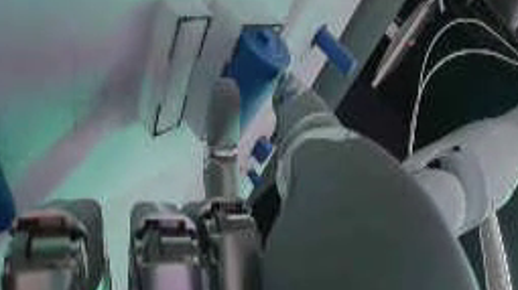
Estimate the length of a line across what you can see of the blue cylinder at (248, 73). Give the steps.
Real size ≈ 2.3 cm
Opposite edges: (230, 63), (273, 87)
Size in the image = √((273 − 230)² + (87 − 63)²) = 49 px
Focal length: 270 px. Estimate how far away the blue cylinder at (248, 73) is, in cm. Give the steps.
Depth = focal length × real size ÷ size in the image = 270 × 2.3 ÷ 49 = 12.7 cm
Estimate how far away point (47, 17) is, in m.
0.06
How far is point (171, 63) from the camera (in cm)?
10.6
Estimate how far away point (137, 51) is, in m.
0.10
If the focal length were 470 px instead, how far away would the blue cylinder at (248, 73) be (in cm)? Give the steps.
Depth = focal length × real size ÷ size in the image = 470 × 2.3 ÷ 49 = 22.1 cm
